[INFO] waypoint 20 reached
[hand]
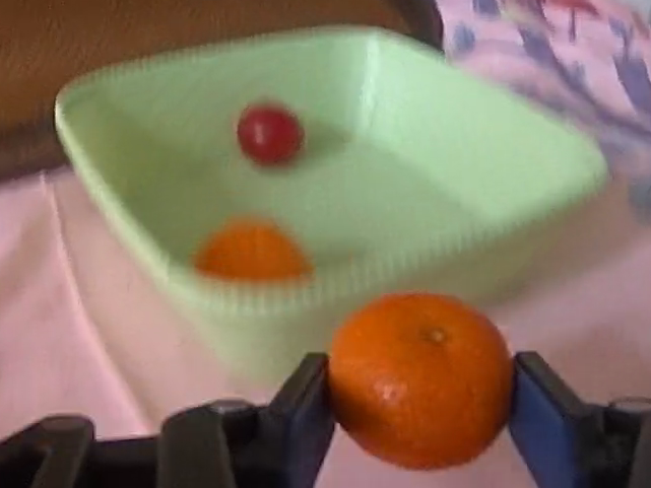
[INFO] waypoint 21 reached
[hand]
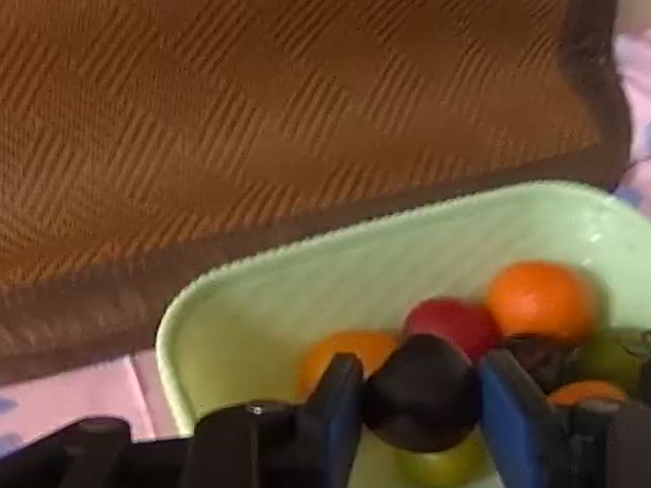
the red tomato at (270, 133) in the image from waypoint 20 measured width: 3.1 cm.
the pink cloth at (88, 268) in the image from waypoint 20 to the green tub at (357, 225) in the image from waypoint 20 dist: 11.3 cm.
